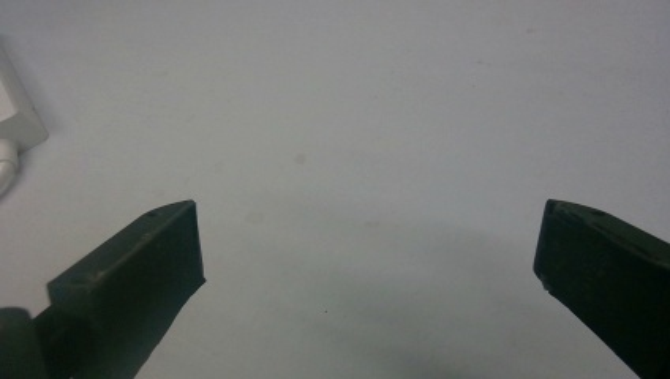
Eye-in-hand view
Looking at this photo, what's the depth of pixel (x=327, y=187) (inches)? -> 7.1 in
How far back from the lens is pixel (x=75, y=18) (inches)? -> 15.2 in
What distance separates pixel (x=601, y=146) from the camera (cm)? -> 17.4 cm
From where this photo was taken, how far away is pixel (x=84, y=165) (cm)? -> 21.7 cm
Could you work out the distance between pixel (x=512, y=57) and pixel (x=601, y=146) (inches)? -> 3.5 in
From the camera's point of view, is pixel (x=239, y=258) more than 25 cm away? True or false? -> false
